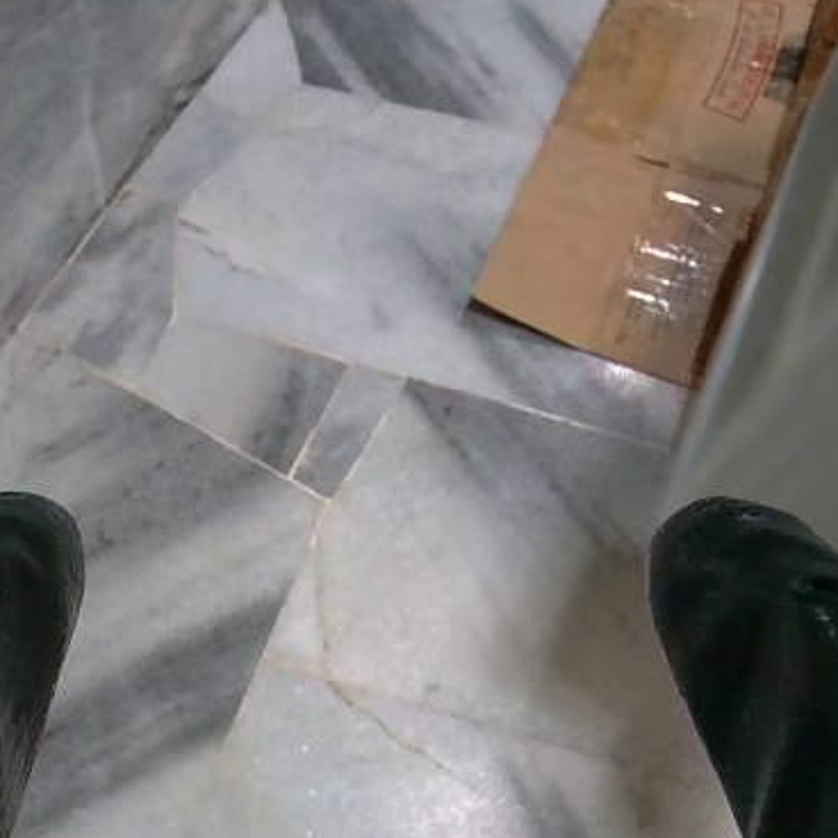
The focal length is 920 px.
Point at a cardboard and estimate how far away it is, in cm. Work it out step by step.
Location: (636, 203)
Edges: (563, 100), (769, 174)
Apparent size = √((769 − 563)² + (174 − 100)²) = 219 px
Real size ≈ 21.7 cm
Depth = focal length × real size / apparent size = 920 × 21.7 / 219 = 91.2 cm
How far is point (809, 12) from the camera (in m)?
0.99
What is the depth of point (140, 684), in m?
0.74
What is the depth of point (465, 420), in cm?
81.7
